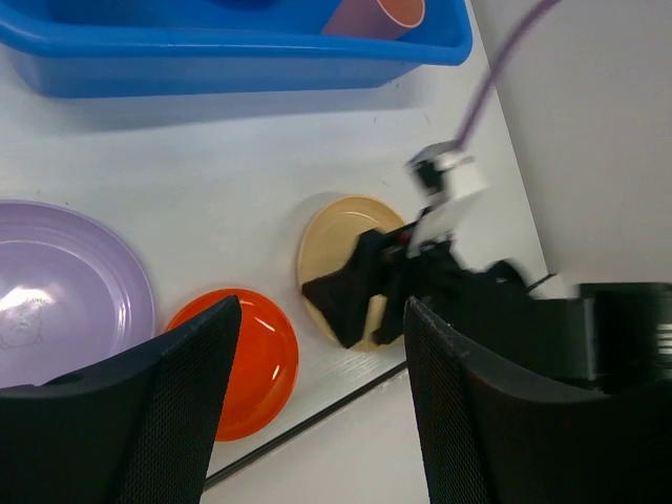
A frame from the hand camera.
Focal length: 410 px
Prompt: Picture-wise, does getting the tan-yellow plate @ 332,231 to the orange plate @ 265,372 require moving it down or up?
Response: down

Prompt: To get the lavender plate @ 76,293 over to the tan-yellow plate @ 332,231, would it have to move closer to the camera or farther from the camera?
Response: farther

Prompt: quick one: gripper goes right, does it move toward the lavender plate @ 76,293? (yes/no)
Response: no

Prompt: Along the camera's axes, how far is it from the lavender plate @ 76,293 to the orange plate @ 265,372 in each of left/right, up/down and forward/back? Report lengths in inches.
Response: right by 6.0in; down by 3.6in; forward by 3.3in

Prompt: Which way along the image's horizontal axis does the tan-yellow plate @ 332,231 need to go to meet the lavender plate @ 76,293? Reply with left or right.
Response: left

